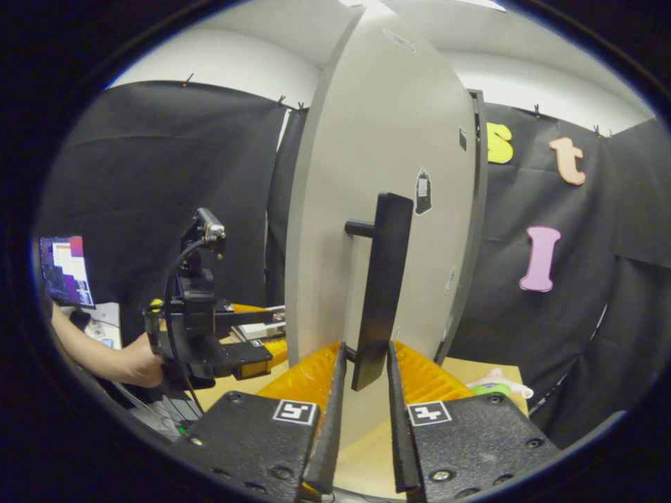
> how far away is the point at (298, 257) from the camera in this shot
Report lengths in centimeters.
Roughly 11.1 cm.
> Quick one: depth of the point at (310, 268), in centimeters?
Roughly 11.7 cm.
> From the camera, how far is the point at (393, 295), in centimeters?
Roughly 11.9 cm.
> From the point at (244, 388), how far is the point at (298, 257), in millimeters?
Roughly 602 mm.
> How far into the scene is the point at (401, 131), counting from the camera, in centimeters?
Roughly 14.9 cm.
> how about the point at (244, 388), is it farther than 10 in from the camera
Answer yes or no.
Yes.
